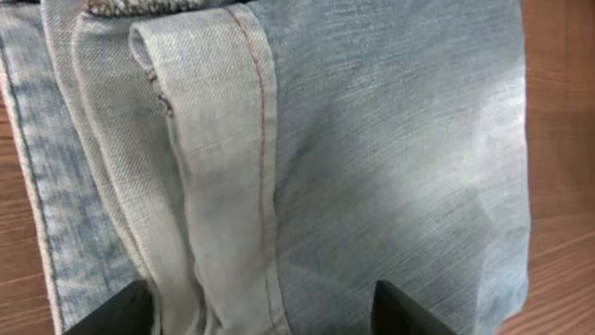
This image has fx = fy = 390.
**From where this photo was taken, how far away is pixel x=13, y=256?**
5.6 inches

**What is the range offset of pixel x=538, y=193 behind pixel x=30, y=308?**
7.7 inches

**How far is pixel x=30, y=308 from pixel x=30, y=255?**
0.8 inches

